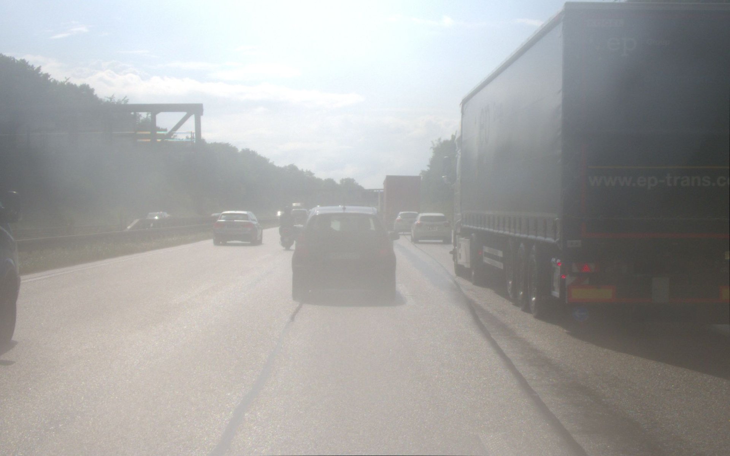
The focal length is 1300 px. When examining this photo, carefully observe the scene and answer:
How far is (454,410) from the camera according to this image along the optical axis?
32.6 ft

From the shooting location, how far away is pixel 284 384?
1128 centimetres

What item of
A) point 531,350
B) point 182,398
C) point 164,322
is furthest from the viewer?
point 164,322

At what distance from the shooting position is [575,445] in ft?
27.8

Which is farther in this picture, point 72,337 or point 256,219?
point 256,219

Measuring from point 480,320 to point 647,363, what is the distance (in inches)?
202

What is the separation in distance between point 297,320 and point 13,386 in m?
6.76

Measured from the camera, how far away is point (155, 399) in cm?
1027

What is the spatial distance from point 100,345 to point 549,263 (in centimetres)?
670

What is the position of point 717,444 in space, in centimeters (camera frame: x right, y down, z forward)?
(236, 146, 867)

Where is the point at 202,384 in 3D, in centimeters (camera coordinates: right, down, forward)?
(-136, 137, 1111)

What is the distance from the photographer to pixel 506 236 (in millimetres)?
25794

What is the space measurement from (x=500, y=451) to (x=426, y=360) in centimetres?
496

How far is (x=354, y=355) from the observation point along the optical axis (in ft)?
44.7

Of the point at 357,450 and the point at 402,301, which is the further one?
the point at 402,301

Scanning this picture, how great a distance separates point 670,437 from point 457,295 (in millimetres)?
13939

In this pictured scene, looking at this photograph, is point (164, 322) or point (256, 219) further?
point (256, 219)

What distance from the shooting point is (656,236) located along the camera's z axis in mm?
14976

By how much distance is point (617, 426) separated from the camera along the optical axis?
9.19 metres

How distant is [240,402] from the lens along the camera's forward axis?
10.3 m

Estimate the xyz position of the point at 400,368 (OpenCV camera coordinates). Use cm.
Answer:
(36, 138, 1243)

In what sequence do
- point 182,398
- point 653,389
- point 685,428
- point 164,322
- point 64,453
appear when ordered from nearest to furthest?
point 64,453 < point 685,428 < point 182,398 < point 653,389 < point 164,322

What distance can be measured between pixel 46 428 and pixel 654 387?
533 centimetres
